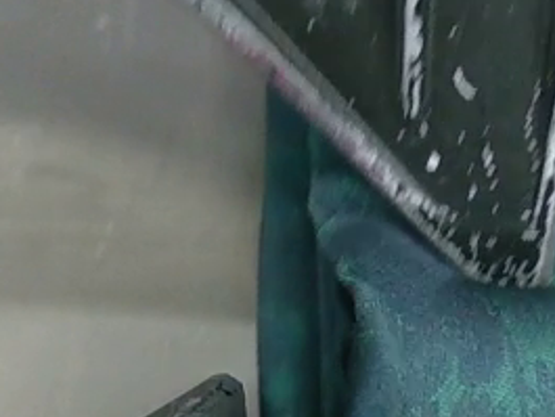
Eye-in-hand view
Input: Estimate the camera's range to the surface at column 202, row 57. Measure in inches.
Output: 7 in
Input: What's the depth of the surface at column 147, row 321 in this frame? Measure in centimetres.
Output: 16 cm
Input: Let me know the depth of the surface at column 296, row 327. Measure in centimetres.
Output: 15 cm
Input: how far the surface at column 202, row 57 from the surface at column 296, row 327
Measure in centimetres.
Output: 7 cm
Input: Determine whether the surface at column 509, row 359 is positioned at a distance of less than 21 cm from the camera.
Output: Yes
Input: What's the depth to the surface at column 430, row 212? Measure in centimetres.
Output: 12 cm
